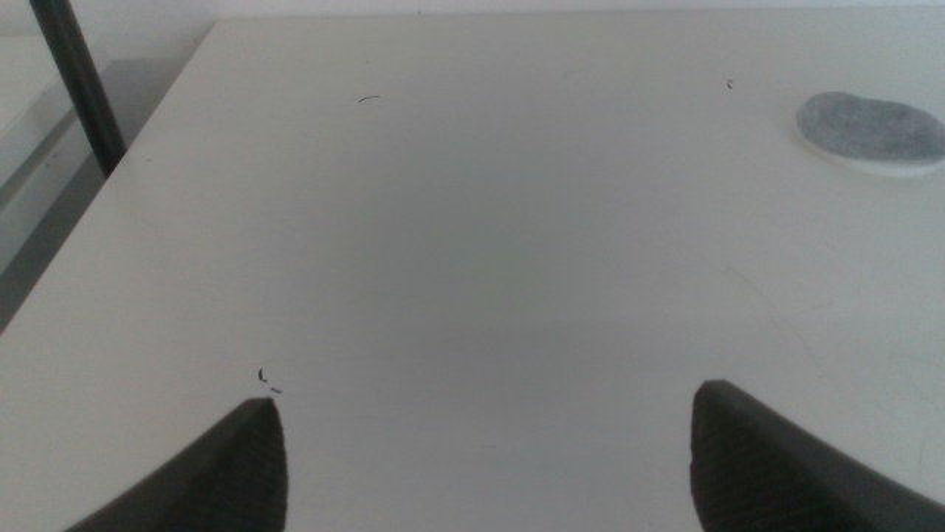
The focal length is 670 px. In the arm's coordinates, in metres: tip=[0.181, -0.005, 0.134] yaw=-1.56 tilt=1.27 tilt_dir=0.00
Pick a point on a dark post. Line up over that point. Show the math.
Dark post: at (81, 82)
Where the gripper would land: below the image
Error right in the image ≈ -0.221 m
Error up in the image ≈ 0.293 m
Image right, in the arm's axes = (cos(yaw), sin(yaw)) = (cos(-1.56), sin(-1.56)) = (0.011, -1.000)
Image up, in the arm's axes = (-sin(yaw), cos(yaw)) = (1.000, 0.011)
Move = error right · image right + error up · image up = -0.221 · (0.011, -1.000) + 0.293 · (1.000, 0.011) = (0.291, 0.224) m
Target = tip + move = (0.181, -0.005) + (0.291, 0.224) = (0.472, 0.219) m
Length of the move = √(0.291² + 0.224²) = 0.367 m
Lined up before moving (within 0.02 m)? 0.367 ≥ 0.02, so no
